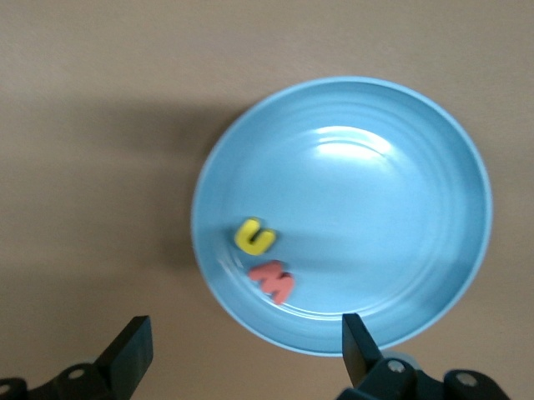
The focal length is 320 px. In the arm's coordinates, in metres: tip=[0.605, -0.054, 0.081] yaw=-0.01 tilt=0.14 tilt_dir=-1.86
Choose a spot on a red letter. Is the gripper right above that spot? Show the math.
Red letter: at (274, 279)
Spot straight below the gripper: (256, 257)
Gap right in the picture ≈ 0.013 m
Gap up in the picture ≈ -0.018 m
Picture right, in the arm's axes = (cos(yaw), sin(yaw)) = (cos(-0.01), sin(-0.01)) = (1.000, -0.010)
Picture up, in the arm's axes = (-sin(yaw), cos(yaw)) = (0.010, 1.000)
Move = gap right · picture right + gap up · picture up = 0.013 · (1.000, -0.010) + (-0.018) · (0.010, 1.000) = (0.013, -0.018) m
Goal = tip + move = (0.605, -0.054) + (0.013, -0.018) = (0.618, -0.072) m
Distance to move = √(0.013² + (-0.018)²) = 0.022 m
Lined up (within 0.02 m)? 0.022 ≥ 0.02, so no
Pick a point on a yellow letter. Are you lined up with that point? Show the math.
Yellow letter: at (254, 236)
Spot straight below the gripper: (256, 257)
Gap right in the picture ≈ -0.001 m
Gap up in the picture ≈ 0.016 m
Picture right, in the arm's axes = (cos(yaw), sin(yaw)) = (cos(-0.01), sin(-0.01)) = (1.000, -0.010)
Picture up, in the arm's axes = (-sin(yaw), cos(yaw)) = (0.010, 1.000)
Move = gap right · picture right + gap up · picture up = -0.001 · (1.000, -0.010) + 0.016 · (0.010, 1.000) = (-0.001, 0.016) m
Goal = tip + move = (0.605, -0.054) + (-0.001, 0.016) = (0.604, -0.038) m
Distance to move = √((-0.001)² + 0.016²) = 0.016 m
Lined up (within 0.02 m)? 0.016 < 0.02, so yes
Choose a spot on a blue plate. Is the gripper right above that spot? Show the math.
Blue plate: at (400, 208)
Spot straight below the gripper: (256, 257)
Gap right in the picture ≈ 0.103 m
Gap up in the picture ≈ 0.035 m
Picture right, in the arm's axes = (cos(yaw), sin(yaw)) = (cos(-0.01), sin(-0.01)) = (1.000, -0.010)
Picture up, in the arm's axes = (-sin(yaw), cos(yaw)) = (0.010, 1.000)
Move = gap right · picture right + gap up · picture up = 0.103 · (1.000, -0.010) + 0.035 · (0.010, 1.000) = (0.103, 0.034) m
Goal = tip + move = (0.605, -0.054) + (0.103, 0.034) = (0.708, -0.020) m
Distance to move = √(0.103² + 0.034²) = 0.108 m
Lined up (within 0.02 m)? 0.108 ≥ 0.02, so no
